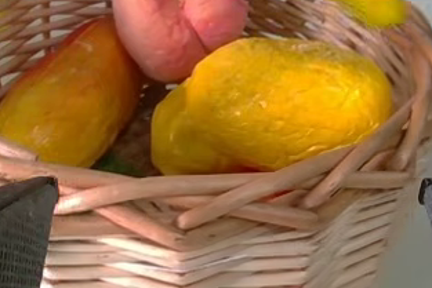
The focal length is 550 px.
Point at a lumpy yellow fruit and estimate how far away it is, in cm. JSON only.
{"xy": [282, 101], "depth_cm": 18.7}
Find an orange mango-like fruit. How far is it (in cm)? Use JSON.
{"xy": [75, 95], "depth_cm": 24.9}
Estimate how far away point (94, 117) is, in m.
0.250
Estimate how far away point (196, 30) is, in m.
0.244
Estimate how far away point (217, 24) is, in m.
0.243
